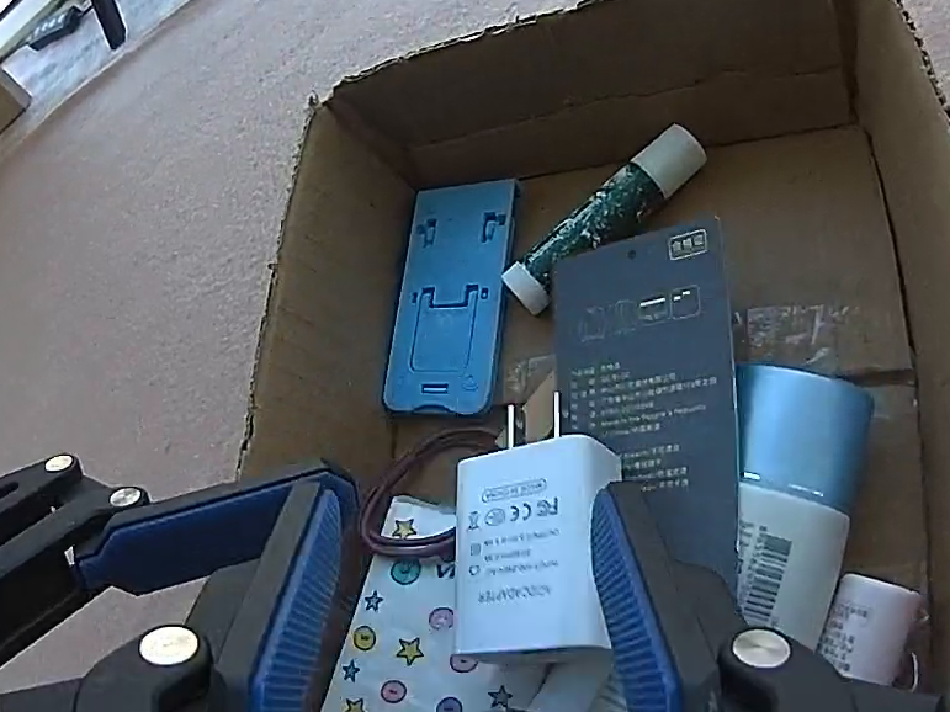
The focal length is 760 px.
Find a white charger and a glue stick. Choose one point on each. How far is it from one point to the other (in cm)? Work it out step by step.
White charger: pixel (530, 600), depth ≈ 13.1 cm
Glue stick: pixel (646, 182), depth ≈ 21.3 cm
Gap in the image plane ≈ 9.8 cm
Depth gap = 21.3 − 13.1 = 8.2 cm
Distance = √(gap in the image plane² + depth gap²) = √(9.8² + 8.2²) = 12.8 cm
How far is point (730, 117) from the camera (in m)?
0.213
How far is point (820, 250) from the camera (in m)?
0.195
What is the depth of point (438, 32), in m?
0.312
